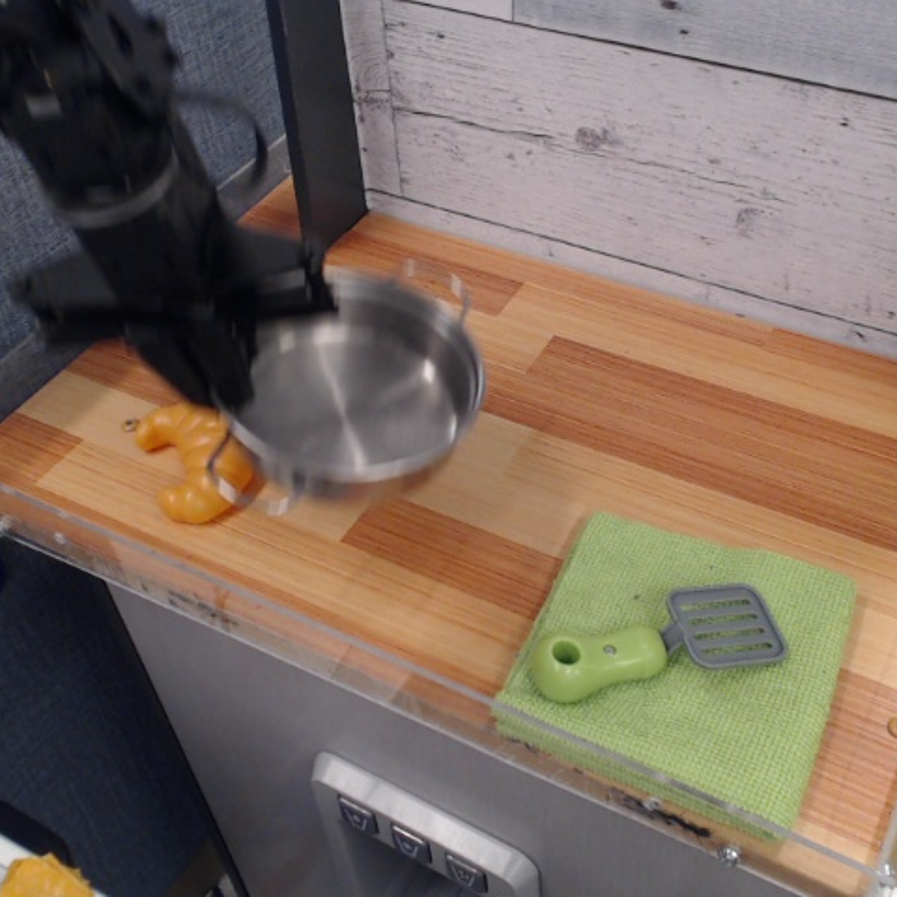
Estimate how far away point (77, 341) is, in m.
0.39
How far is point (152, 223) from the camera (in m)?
0.34
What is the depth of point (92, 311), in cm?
38.6
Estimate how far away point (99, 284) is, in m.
0.37
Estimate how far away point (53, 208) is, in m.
0.32
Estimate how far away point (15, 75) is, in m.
0.30
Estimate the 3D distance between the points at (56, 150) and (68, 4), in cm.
5.0
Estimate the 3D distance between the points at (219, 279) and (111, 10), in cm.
9.2
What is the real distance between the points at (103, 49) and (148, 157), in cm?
4.6
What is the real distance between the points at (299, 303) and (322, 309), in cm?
0.8
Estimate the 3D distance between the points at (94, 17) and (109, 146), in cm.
3.8
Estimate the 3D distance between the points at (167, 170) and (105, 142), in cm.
2.1
